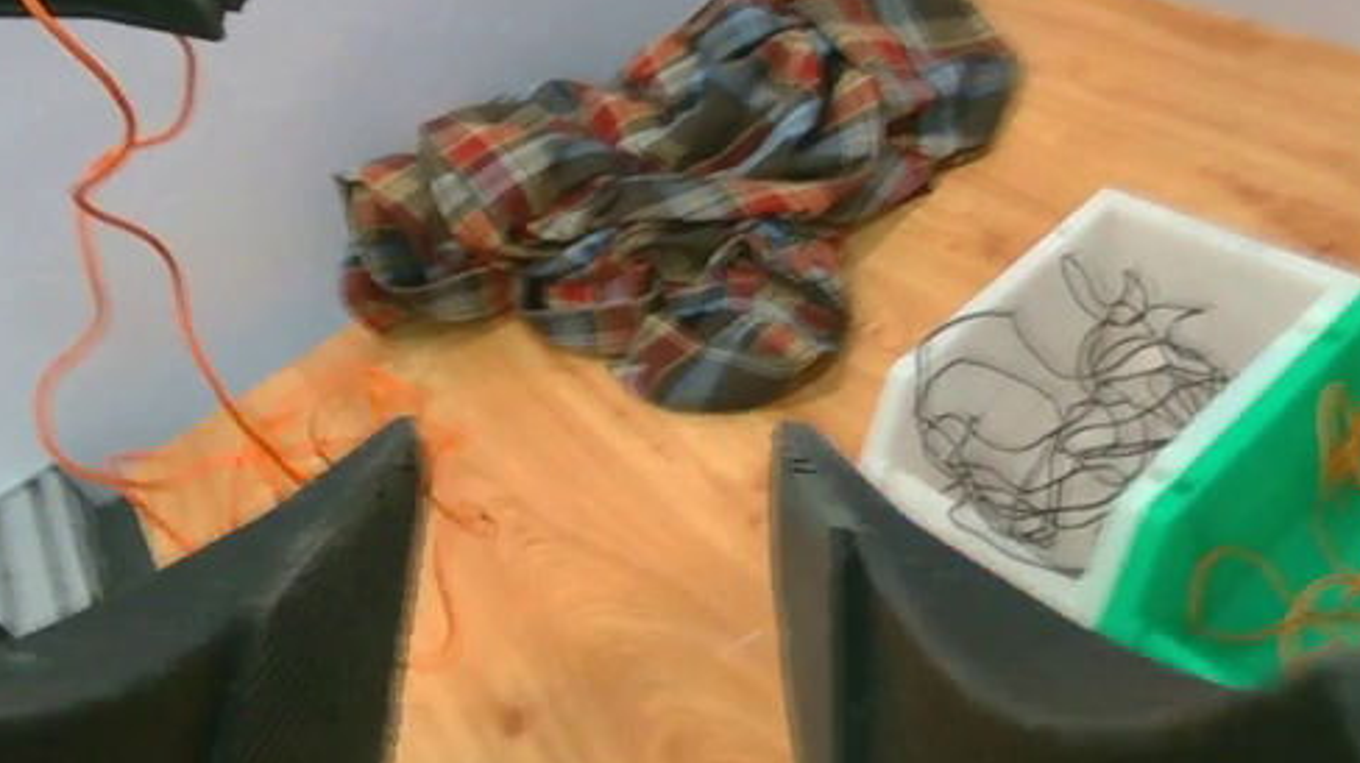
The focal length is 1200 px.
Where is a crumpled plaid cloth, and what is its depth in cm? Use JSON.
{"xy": [703, 204], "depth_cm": 65.0}
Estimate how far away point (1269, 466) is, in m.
0.432
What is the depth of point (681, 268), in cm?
66.2
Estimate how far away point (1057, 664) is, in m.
0.074
